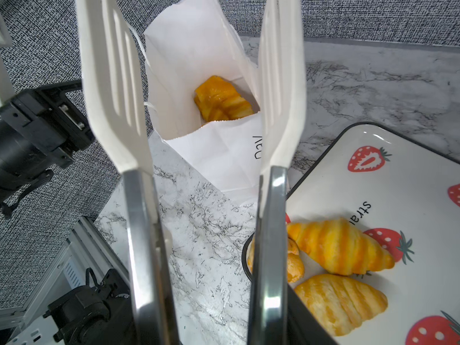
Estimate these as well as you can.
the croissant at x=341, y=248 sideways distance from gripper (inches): right by 7.0
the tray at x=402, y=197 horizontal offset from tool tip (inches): right by 11.8
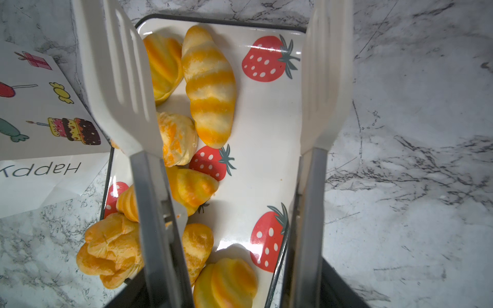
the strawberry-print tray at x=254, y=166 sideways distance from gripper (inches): right by 0.4
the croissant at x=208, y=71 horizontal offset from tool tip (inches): left by 1.6
